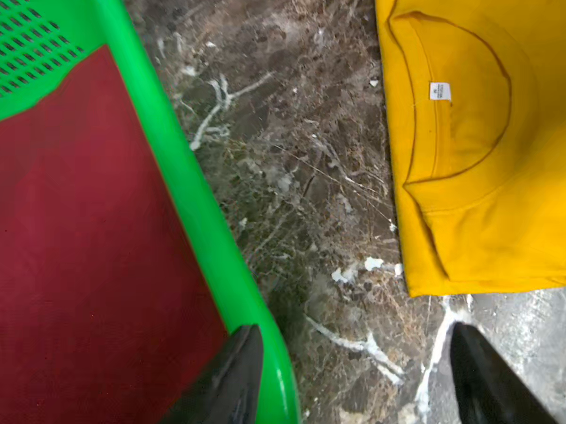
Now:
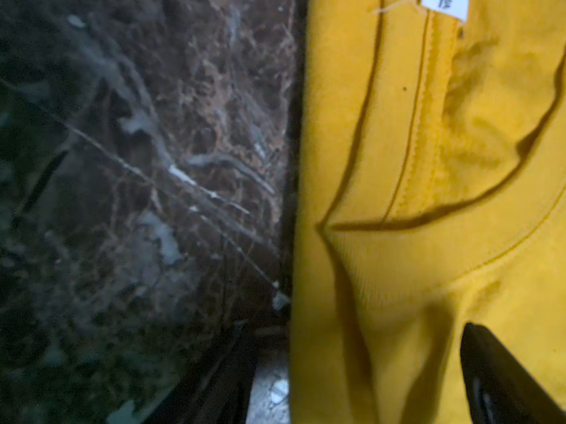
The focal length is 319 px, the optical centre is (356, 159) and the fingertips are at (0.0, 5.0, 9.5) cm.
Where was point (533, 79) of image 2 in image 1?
[493, 113]
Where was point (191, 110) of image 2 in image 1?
[350, 156]
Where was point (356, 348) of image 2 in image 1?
[427, 234]
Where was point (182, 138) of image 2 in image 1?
[348, 166]
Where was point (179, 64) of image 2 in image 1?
[344, 142]
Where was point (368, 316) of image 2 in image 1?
[428, 217]
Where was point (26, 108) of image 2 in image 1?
[302, 164]
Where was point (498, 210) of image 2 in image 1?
[487, 172]
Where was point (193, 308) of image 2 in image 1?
[358, 230]
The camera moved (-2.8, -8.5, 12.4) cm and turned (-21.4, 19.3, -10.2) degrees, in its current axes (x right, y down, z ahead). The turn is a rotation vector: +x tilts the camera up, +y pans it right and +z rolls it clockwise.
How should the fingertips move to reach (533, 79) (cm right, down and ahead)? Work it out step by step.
Same point in image 1: (493, 113)
Lens distortion: small
With the camera's turn undone = (493, 113) rotated by (21.4, -19.3, 10.2) degrees = (403, 6)
Shift in x = 403 - 533 = -130 px
Pixels from centre = 403 - 356 = 47 px
Depth = (focal length * move right - pixels from centre * move ahead) / shift = (319 * (-2.8) - 47 * 12.4) / (-130) = (-893.2 - 582.8) / (-130) = -1476 / (-130) = 11.4 cm
Right of the camera: about 6.3 cm
Down from the camera: about -2.7 cm
Offset = (right, down, depth) - fingertips = (6.3, -2.7, 11.4) - (0.0, 5.0, 9.5) = (6.3, -7.7, 1.9) cm
If I closed now, would that point be between the fingertips? no
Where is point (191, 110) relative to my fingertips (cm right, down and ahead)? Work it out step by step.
Same point in image 1: (350, 156)
Lens distortion: small
With the camera's turn undone = (350, 156) rotated by (21.4, -19.3, 10.2) degrees = (244, 13)
Shift in y = 13 - 110 = -97 px
Pixels from centre = 13 - 159 = -146 px
Depth = (focal length * move down - pixels from centre * move ahead) / shift = (319 * (-8.5) - (-146) * 12.4) / (-97) = (-2711.5 - (-1810.4)) / (-97) = -901.1 / (-97) = 9.3 cm
Right of the camera = (x - centre x) * depth / focal length = (191 - 356) * 9.3 / 319 = -4.8 cm
Down from the camera = (y - centre y) * depth / focal length = (110 - 159) * 9.3 / 319 = -1.4 cm
Offset = (right, down, depth) - fingertips = (-4.8, -1.4, 9.3) - (0.0, 5.0, 9.5) = (-4.8, -6.4, -0.2) cm
If I closed now, would that point be between the fingertips? no
